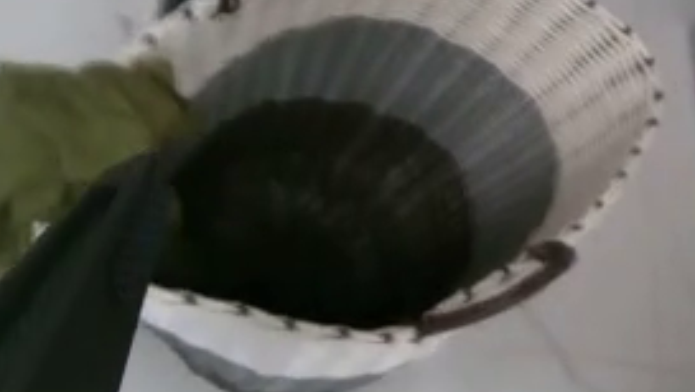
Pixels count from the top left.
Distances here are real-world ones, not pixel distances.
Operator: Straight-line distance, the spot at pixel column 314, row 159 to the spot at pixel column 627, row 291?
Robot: 0.526 m.
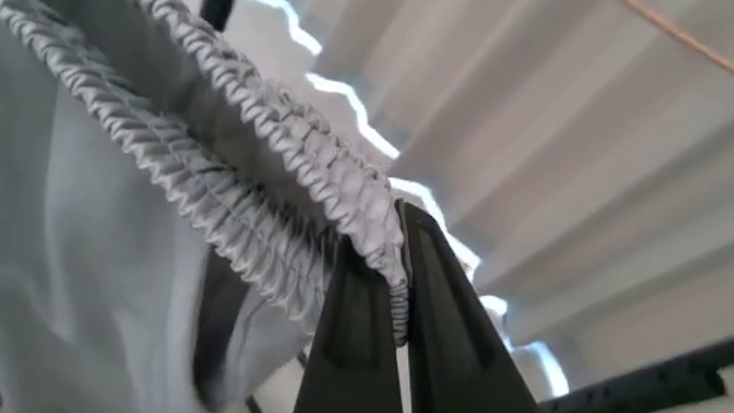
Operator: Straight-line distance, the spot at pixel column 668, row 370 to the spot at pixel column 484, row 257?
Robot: 0.962 m.
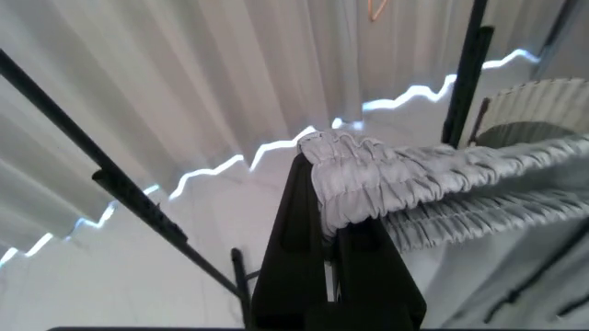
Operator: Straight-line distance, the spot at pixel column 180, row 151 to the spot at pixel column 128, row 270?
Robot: 0.561 m.
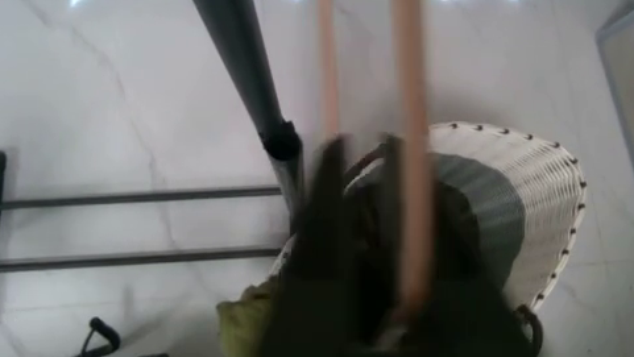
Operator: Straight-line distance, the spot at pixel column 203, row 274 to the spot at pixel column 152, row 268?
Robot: 0.122 m.
